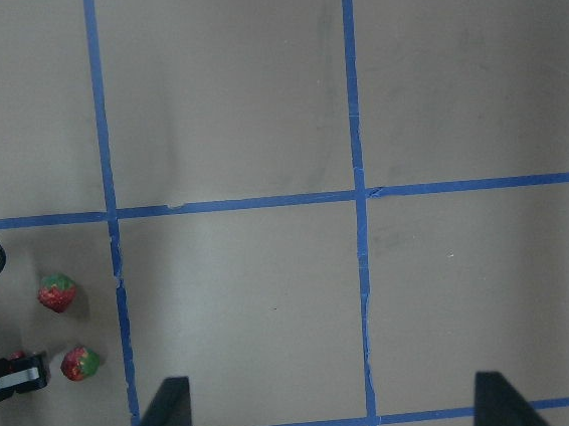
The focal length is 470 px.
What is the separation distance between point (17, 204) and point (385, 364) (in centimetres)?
39.7

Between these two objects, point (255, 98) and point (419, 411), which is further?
point (419, 411)

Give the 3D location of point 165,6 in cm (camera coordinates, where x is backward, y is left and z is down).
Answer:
(-43.9, 11.1, -19.3)

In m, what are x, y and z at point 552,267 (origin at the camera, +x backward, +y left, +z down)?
(-0.469, -0.273, 0.056)

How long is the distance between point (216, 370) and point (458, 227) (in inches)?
11.16

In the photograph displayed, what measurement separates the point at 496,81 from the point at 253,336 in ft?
1.137

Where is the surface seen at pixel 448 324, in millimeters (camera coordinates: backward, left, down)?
(-473, -168, 114)

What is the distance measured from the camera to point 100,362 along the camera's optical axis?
0.471 m

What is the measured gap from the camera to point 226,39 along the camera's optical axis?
1.454 ft

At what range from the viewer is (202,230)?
0.460 m

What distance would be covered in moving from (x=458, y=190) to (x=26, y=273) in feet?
1.424

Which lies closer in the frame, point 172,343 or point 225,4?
point 225,4

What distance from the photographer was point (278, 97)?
0.449 metres

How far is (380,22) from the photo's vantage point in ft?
1.455

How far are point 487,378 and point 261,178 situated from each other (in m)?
0.340

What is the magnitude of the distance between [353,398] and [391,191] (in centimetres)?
21.7

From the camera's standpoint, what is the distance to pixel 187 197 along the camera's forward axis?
45.7 cm

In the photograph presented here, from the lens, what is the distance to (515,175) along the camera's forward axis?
0.459m

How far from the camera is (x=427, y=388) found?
47.9 cm

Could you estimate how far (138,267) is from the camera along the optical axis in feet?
1.517
